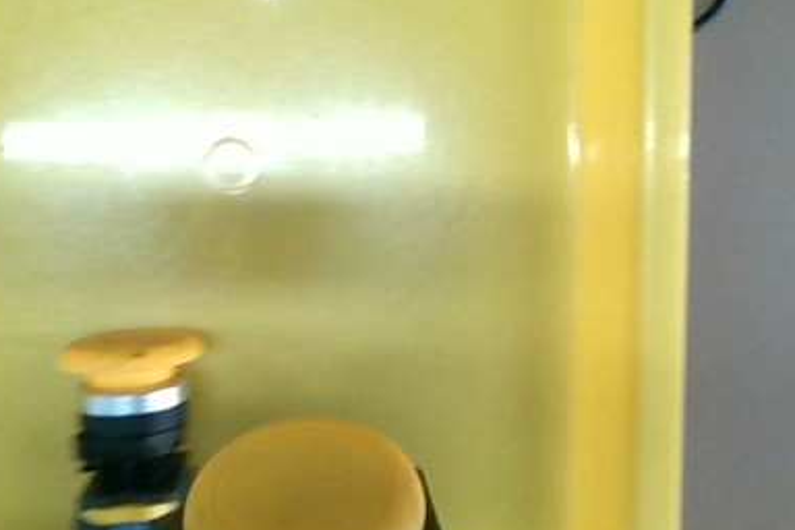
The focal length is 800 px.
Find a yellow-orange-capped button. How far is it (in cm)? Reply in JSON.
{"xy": [307, 512], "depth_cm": 12.0}
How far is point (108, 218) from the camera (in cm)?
23.8
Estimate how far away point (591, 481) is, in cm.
25.7
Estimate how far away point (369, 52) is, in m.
0.25
